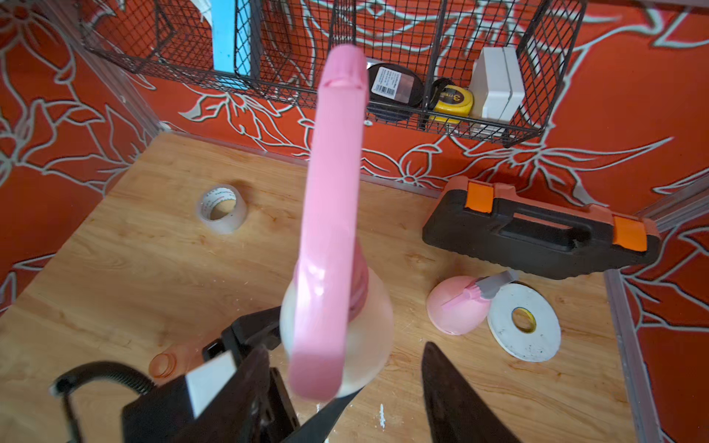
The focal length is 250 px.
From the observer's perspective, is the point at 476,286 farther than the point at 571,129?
No

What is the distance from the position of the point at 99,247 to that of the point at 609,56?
94.2cm

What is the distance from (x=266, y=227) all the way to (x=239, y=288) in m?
0.131

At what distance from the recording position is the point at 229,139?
26.99 inches

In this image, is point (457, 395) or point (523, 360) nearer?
point (457, 395)

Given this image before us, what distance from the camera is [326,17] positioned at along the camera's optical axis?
379 millimetres

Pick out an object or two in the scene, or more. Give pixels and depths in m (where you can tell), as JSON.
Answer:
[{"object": "all-pink plastic trigger nozzle", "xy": [329, 192]}, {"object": "flat white tape disc", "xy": [523, 320], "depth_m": 0.455}, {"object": "grey-topped pink nozzle", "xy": [488, 285], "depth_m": 0.297}, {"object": "yellow tape measure", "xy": [451, 102], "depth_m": 0.302}, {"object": "transparent orange-pink bottle", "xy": [168, 360]}, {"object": "clear tape roll", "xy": [222, 207]}]

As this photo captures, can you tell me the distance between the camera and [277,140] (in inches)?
24.95

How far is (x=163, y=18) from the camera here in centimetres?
42.6

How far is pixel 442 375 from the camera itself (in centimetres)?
8.0

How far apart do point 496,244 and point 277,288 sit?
0.404 metres

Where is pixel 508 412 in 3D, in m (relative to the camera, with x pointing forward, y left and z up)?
(0.392, -0.256, -0.291)

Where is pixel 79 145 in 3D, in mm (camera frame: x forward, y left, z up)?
(578, 626, 153)

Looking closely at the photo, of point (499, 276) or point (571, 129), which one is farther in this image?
point (571, 129)

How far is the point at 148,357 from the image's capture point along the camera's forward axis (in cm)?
43.7

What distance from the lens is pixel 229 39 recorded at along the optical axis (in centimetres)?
30.7

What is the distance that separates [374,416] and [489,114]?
43.5 centimetres

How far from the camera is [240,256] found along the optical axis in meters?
0.524
